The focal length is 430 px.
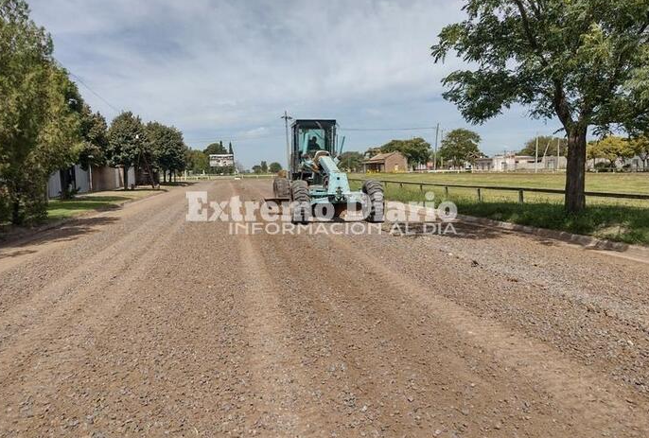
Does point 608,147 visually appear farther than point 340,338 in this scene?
Yes

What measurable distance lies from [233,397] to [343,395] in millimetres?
862

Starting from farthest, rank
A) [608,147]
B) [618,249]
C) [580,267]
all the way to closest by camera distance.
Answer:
[608,147] > [618,249] > [580,267]

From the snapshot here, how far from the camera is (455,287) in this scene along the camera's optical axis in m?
6.29

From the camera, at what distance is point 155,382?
3629mm

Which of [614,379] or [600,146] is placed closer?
[614,379]

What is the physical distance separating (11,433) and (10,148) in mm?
10749

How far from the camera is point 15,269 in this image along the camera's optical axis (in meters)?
7.98

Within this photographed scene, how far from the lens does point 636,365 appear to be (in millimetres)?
3852

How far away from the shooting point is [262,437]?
2902mm

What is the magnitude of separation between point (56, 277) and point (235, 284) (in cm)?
310

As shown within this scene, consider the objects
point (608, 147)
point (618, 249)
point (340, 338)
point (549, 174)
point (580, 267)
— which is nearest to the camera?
point (340, 338)

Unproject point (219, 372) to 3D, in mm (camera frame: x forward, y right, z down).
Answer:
(3800, -913, 1337)

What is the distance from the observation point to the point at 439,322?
16.2 ft

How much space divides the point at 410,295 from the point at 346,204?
8.33 metres

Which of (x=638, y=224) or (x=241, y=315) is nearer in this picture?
(x=241, y=315)

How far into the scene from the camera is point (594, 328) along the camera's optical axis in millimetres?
4691

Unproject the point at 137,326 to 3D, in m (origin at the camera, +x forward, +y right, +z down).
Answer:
(4.88, -2.10, 1.21)

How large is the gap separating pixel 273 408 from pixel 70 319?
3.23m

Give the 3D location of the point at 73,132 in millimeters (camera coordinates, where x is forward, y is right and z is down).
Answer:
(16303, -9494, -3253)

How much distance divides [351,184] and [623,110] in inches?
989

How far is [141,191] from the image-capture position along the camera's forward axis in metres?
37.0

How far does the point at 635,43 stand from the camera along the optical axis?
8472 mm
